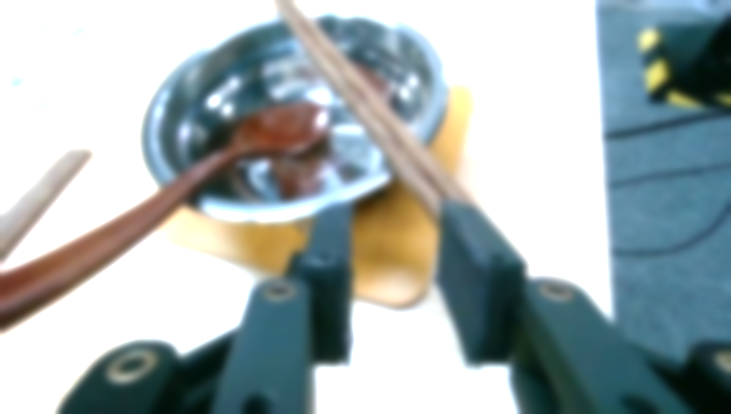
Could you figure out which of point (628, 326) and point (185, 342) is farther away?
Point (628, 326).

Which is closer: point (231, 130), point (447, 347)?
Point (447, 347).

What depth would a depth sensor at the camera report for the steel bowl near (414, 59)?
Around 17.6 cm.

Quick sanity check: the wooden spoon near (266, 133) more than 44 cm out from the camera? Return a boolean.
False

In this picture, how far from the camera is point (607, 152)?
Around 92.5 cm.

